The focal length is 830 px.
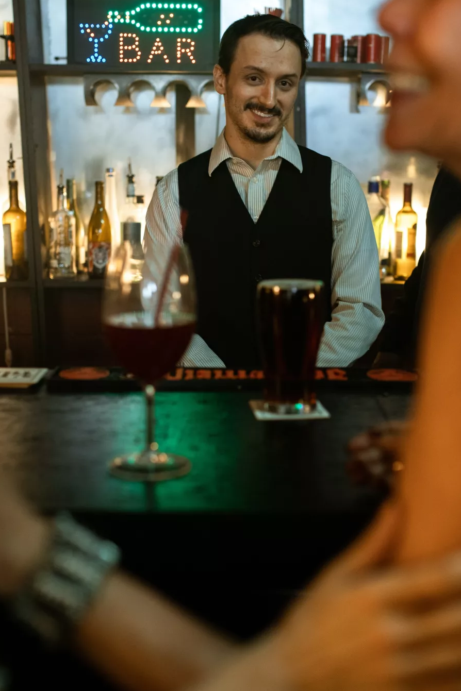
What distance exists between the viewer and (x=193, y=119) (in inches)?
136

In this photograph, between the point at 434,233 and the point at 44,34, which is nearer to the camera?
the point at 434,233

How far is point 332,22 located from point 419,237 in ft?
3.14

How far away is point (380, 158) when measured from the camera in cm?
353

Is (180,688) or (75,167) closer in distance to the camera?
(180,688)

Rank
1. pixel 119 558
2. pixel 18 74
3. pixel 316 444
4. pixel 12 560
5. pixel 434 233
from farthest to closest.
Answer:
1. pixel 18 74
2. pixel 434 233
3. pixel 316 444
4. pixel 119 558
5. pixel 12 560

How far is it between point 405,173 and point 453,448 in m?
3.14

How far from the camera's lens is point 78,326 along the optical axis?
3548mm

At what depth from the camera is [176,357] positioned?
101 cm

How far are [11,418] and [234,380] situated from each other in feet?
1.20

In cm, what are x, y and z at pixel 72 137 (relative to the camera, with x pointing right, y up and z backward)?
(-66, 87, -348)

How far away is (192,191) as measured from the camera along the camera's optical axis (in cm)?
275

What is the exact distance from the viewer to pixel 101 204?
3421 mm

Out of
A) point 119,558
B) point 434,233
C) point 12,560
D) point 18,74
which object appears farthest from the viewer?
point 18,74

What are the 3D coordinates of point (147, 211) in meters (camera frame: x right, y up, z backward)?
(-0.28, 0.45, -2.80)

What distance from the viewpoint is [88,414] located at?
1.18m

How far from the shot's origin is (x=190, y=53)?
3.12m

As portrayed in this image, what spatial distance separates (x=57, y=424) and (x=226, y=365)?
149cm

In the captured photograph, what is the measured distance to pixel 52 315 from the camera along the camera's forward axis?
11.4 feet

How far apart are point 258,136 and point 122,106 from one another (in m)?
0.98

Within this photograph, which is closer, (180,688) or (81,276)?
(180,688)

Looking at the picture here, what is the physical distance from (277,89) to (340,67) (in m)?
0.59

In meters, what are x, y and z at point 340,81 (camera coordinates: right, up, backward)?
(0.46, 1.09, -3.45)
